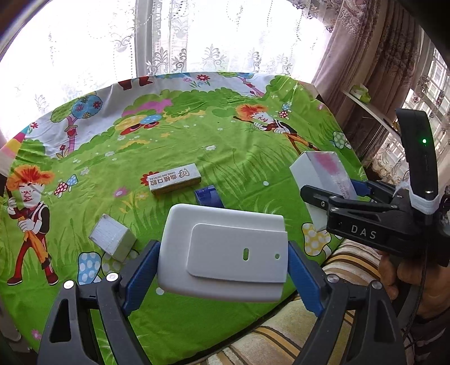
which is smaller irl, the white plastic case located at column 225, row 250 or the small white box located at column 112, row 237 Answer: the small white box
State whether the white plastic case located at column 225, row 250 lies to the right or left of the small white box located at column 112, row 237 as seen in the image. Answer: right
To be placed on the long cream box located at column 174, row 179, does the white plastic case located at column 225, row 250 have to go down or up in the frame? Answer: up
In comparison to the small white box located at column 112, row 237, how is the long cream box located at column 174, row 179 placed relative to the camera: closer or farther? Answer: farther
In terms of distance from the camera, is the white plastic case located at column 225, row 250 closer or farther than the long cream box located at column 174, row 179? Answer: closer
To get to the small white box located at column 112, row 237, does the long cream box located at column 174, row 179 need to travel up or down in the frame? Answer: down
